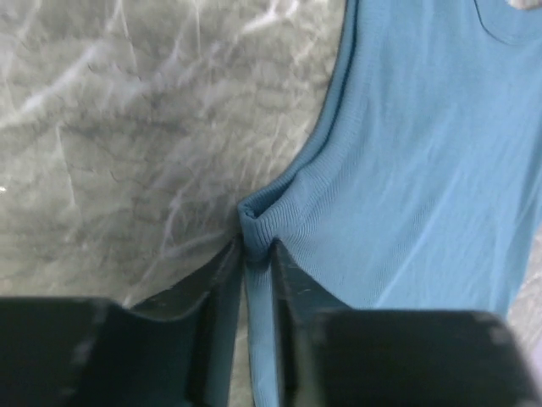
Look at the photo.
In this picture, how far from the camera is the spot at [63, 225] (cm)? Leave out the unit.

11.4

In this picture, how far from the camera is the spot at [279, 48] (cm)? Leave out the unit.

13.1

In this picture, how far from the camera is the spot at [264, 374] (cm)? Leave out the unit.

19.6

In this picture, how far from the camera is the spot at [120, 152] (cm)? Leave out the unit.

11.5

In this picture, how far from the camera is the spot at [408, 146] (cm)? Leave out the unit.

19.6

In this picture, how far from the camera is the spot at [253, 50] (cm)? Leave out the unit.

12.6

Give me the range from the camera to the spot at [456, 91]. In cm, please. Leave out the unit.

19.9

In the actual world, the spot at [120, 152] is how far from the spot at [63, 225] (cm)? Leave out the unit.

3.2

